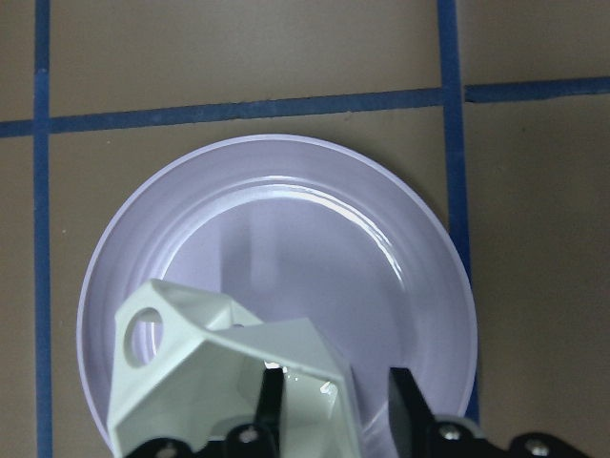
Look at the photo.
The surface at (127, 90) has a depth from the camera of 25.5cm.
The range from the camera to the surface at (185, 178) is 22.8cm.
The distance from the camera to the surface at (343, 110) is 24.0cm.
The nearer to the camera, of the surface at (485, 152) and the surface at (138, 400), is the surface at (138, 400).
